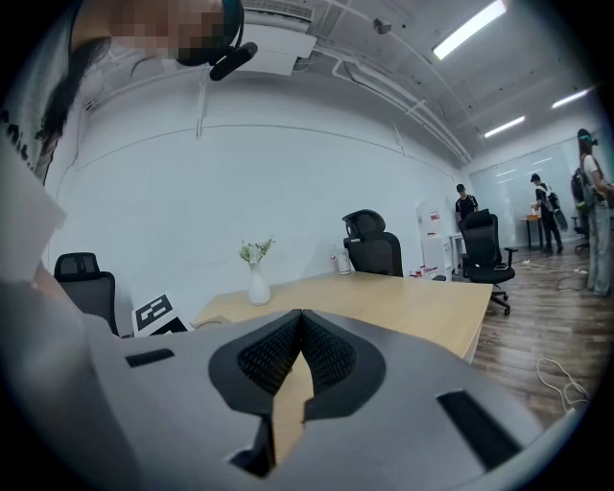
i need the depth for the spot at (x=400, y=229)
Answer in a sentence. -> That's 150.9 centimetres.
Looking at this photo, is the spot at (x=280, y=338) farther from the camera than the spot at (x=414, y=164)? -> No.
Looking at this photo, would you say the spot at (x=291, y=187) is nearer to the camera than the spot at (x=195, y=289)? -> No.
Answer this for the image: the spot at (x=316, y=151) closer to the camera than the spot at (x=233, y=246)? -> No.
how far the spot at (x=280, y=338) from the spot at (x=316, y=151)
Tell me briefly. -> Approximately 146.5 centimetres.
